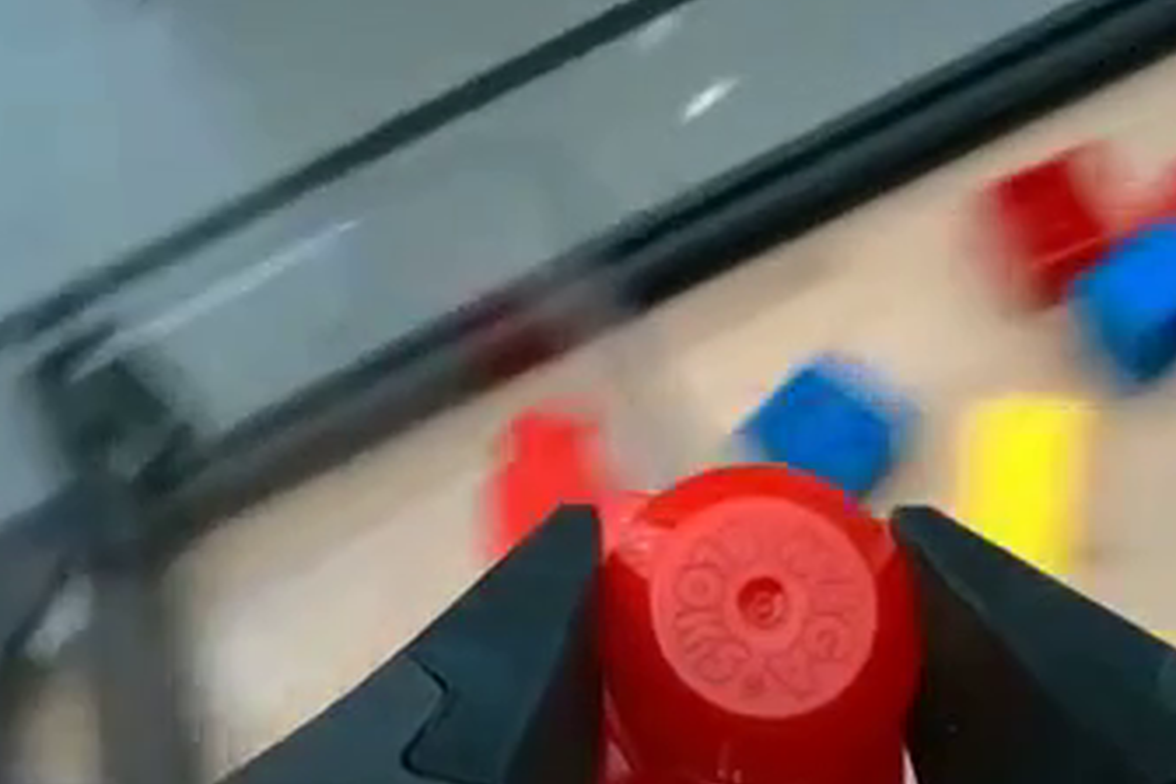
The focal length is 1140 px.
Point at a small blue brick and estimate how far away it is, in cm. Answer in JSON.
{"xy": [834, 421], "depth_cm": 28.7}
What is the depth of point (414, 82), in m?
1.76
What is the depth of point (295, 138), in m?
1.78
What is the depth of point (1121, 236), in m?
0.29
